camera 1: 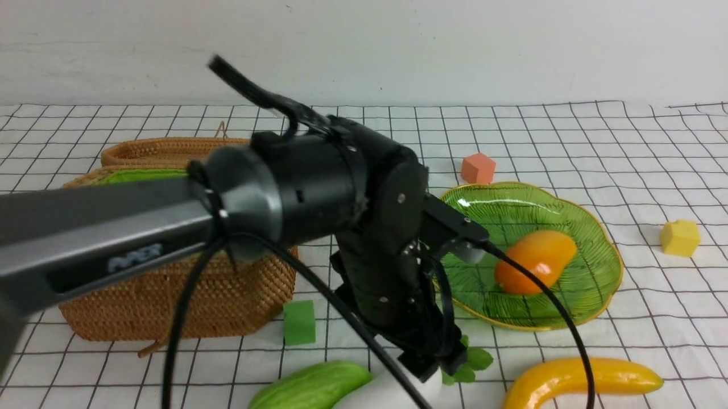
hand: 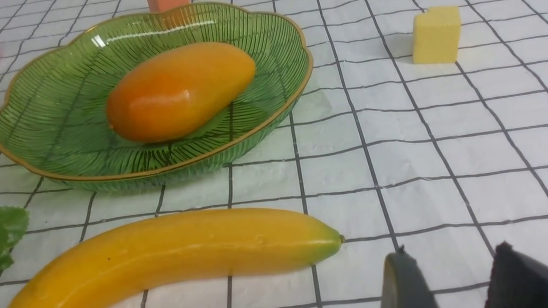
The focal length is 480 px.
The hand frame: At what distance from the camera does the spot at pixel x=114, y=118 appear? 345 millimetres
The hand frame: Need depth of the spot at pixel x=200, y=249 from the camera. 249 millimetres
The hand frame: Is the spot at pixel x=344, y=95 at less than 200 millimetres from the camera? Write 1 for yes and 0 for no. 0
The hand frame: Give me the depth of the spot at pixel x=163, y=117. 338 millimetres
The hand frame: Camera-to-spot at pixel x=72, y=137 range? 390 millimetres
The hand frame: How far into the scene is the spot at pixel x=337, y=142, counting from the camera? 350 millimetres
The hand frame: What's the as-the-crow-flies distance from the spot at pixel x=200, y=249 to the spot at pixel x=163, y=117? 124 millimetres
